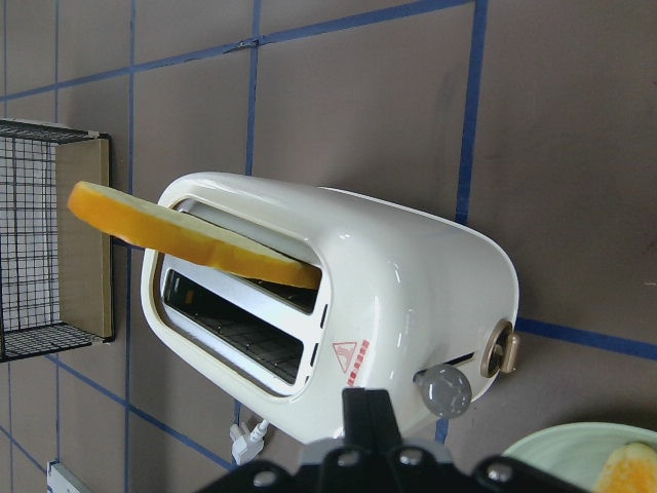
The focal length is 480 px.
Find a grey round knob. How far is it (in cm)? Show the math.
Location: (446, 390)
Edges: (434, 367), (457, 415)
Apparent span = √((457 − 434)² + (415 − 367)²) = 53 px
Real span ≈ 2.3 cm
Distance from the camera = focal length × real span ÷ apparent span = 480 × 2.3 ÷ 53 = 20.8 cm
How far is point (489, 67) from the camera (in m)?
0.351
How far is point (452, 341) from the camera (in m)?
0.248
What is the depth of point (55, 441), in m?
0.872
